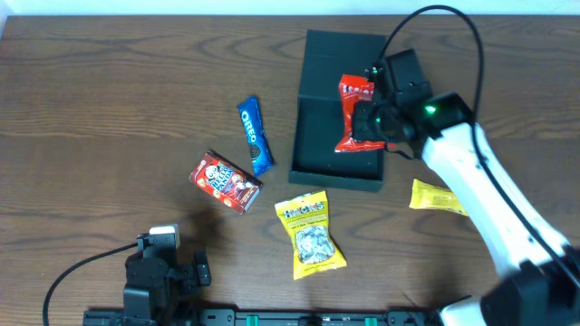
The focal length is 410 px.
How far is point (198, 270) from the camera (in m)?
0.710
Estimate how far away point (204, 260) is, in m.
0.708
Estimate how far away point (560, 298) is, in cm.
44.0
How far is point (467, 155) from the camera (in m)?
0.476
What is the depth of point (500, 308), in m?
0.440
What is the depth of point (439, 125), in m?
0.500
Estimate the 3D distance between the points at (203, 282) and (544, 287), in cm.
52.2
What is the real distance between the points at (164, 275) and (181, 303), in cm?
16.1
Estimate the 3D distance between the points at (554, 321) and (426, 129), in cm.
24.4
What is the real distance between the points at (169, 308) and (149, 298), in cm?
8.4
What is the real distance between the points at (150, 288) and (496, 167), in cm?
45.5
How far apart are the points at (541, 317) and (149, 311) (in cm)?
46.3
